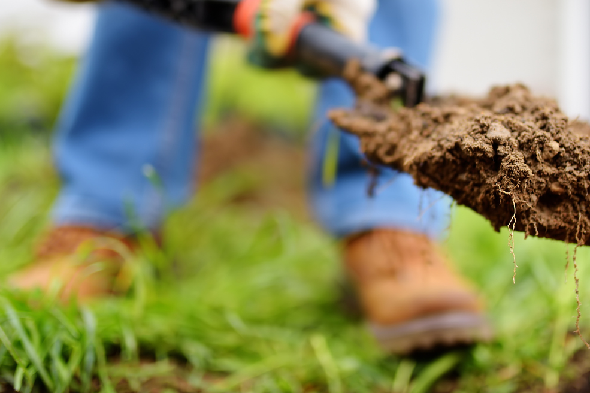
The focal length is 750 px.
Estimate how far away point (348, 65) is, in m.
0.727
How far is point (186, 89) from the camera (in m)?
1.043
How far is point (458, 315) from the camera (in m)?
0.784
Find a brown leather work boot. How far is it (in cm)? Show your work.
Position in the image: (412, 292)
Edge pixels: (348, 239), (474, 342)
Span in the image = √((474 − 348)² + (342 − 239)²) = 163 px
Real span ≈ 17.6 cm
Distance = focal length × real span ÷ span in the image = 750 × 17.6 ÷ 163 = 81.0 cm
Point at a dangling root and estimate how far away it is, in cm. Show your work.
Position in the image: (574, 262)
Edge pixels: (580, 212), (587, 348)
Span in the image = √((587 − 580)² + (348 − 212)²) = 136 px
Real span ≈ 10.1 cm
Distance = focal length × real span ÷ span in the image = 750 × 10.1 ÷ 136 = 55.7 cm
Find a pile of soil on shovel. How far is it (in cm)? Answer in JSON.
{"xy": [522, 166], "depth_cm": 54.9}
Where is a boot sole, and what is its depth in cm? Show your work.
Position in the image: (433, 332)
Edge pixels: (375, 338), (490, 326)
Span in the image = √((490 − 375)² + (338 − 326)²) = 116 px
Real span ≈ 12.0 cm
Distance = focal length × real span ÷ span in the image = 750 × 12.0 ÷ 116 = 77.6 cm
